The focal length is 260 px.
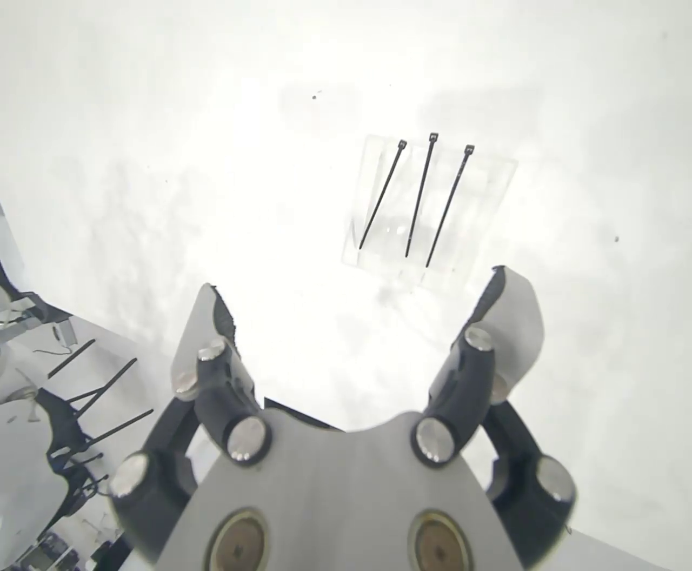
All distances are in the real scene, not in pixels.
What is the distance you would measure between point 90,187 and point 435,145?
16.94 inches

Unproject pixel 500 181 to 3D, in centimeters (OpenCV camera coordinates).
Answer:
(10.9, -6.6, 17.7)

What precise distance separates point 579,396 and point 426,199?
0.213 meters

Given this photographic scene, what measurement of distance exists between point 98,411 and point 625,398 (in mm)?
4125

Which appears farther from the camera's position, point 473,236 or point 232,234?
point 232,234

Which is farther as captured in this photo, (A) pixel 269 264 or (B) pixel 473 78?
(A) pixel 269 264

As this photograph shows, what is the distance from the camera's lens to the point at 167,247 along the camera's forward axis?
0.309m

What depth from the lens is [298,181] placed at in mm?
225

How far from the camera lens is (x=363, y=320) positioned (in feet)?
0.826

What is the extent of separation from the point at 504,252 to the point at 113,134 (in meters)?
0.426

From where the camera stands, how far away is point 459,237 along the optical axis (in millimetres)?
197

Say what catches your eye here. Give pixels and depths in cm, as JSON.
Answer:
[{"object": "white counter", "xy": [161, 135], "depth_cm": 25.4}]

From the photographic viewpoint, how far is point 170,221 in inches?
11.50

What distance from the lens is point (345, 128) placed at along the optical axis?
196 millimetres

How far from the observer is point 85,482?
315.3 centimetres

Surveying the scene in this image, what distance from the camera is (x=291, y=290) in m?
0.269

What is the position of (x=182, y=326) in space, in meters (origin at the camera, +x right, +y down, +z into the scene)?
(-0.247, 0.078, 0.353)

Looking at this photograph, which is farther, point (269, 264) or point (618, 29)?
point (269, 264)
